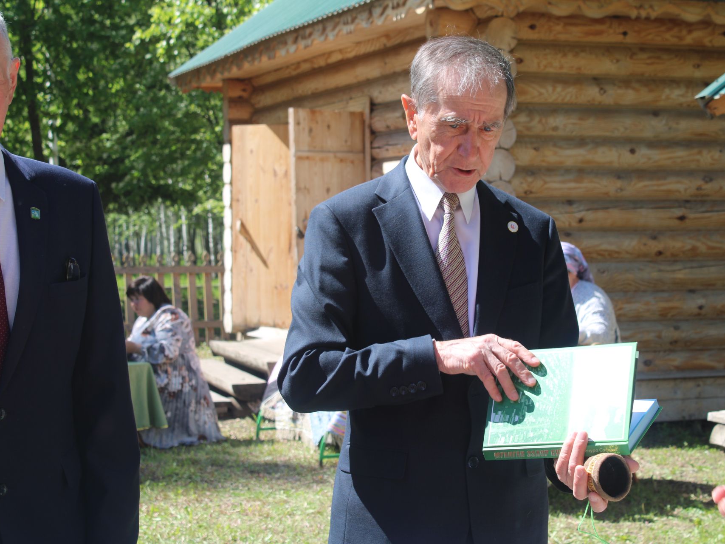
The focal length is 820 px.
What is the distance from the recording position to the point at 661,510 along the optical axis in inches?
215

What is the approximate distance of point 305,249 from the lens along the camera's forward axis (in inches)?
79.0

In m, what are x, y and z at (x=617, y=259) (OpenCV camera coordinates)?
(2.33, -0.11, 7.53)

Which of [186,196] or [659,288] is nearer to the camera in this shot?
[659,288]

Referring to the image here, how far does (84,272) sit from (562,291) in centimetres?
116

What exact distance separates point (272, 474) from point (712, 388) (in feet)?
13.8

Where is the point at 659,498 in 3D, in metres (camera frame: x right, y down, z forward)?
(2.05, 1.57, 5.68)

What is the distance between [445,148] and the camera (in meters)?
1.94

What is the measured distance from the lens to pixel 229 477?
652cm

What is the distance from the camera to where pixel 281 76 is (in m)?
9.81

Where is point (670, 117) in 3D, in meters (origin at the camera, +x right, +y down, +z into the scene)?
(2.81, -1.41, 7.51)

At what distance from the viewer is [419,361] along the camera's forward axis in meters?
1.78

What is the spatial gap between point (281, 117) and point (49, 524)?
27.7ft

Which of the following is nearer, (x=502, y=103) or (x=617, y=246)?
(x=502, y=103)

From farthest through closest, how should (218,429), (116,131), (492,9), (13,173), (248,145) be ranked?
(116,131) → (248,145) → (218,429) → (492,9) → (13,173)

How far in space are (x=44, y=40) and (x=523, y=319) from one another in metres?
16.1

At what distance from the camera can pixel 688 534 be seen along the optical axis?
197 inches

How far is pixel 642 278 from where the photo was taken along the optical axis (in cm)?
755

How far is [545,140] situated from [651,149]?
1027 millimetres

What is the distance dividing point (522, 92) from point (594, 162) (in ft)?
3.05

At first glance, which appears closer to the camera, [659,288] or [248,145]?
[659,288]

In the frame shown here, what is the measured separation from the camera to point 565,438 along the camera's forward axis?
65.7 inches

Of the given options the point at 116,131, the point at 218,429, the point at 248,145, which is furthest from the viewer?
the point at 116,131
